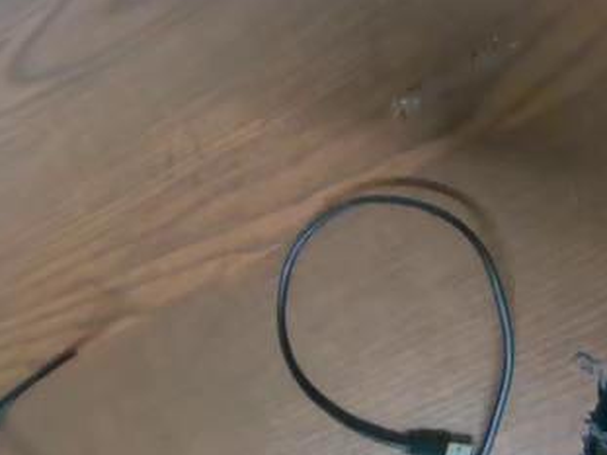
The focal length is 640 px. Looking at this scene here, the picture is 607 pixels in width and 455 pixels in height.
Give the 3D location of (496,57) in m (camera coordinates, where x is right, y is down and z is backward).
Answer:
(0.114, -0.101, -0.383)

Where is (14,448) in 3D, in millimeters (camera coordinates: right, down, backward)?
(-202, 154, -429)

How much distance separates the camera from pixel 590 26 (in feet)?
1.210

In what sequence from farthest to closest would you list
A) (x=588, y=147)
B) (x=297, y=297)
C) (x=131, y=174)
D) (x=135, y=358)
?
(x=131, y=174) > (x=135, y=358) > (x=297, y=297) > (x=588, y=147)

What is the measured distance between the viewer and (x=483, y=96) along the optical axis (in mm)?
380

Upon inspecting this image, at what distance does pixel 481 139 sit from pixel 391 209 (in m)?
0.065

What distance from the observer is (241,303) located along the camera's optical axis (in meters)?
0.400

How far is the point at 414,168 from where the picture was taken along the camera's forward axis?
0.383 m

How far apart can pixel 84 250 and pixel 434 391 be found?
0.848 ft

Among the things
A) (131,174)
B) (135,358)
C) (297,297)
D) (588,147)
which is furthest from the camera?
(131,174)

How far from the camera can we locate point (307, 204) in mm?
400

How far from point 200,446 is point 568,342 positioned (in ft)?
0.719

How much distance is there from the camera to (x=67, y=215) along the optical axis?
0.460 m

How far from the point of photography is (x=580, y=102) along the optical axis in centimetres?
36.1

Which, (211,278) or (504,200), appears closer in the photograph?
(504,200)

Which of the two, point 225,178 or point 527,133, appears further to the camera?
point 225,178

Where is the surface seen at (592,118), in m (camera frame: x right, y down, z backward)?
(0.158, -0.060, -0.357)

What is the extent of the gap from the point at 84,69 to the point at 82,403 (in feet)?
0.836

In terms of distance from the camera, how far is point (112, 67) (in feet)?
1.572

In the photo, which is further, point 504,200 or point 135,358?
point 135,358

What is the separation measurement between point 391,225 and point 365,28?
13.4 cm

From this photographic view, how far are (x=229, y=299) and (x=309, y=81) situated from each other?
0.153 metres

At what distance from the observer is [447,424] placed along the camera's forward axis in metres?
0.345
